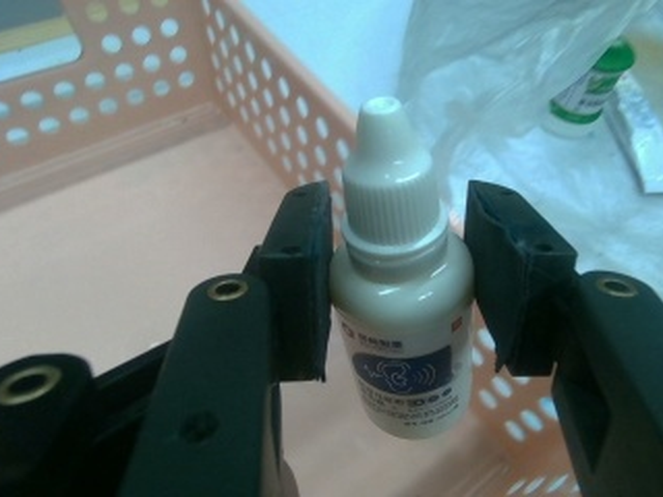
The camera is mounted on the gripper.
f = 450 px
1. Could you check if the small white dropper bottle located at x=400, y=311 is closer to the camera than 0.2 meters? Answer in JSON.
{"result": true}
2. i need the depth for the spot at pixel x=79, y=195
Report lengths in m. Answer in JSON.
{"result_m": 0.248}
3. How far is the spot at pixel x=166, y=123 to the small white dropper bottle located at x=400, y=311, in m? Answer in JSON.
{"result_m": 0.232}
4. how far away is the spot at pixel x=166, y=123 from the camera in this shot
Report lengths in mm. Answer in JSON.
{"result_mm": 276}
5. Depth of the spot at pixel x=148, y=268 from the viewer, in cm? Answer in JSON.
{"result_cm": 22.7}
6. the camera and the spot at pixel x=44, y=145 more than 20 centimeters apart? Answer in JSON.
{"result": true}
